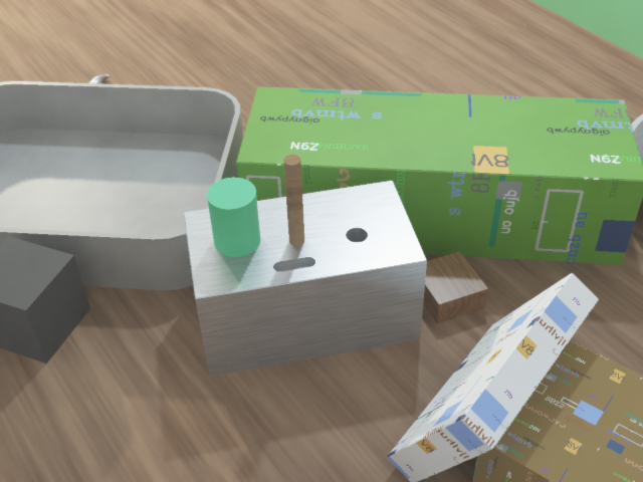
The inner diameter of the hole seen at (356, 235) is 1.3 cm.
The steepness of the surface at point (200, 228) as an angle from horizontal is 0 deg.
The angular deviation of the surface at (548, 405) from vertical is 90 deg.
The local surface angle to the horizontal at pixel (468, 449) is 90 deg.
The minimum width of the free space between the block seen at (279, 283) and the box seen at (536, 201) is 0.5 cm.
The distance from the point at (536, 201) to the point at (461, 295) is 7.6 cm.
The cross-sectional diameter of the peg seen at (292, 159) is 0.9 cm.
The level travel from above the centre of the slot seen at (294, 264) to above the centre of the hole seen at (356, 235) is 4.2 cm.
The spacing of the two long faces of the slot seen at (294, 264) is 0.8 cm.
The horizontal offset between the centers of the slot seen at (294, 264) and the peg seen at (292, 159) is 1.9 cm.
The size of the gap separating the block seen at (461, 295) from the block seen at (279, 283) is 0.7 cm.
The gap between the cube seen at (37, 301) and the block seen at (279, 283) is 6.8 cm.
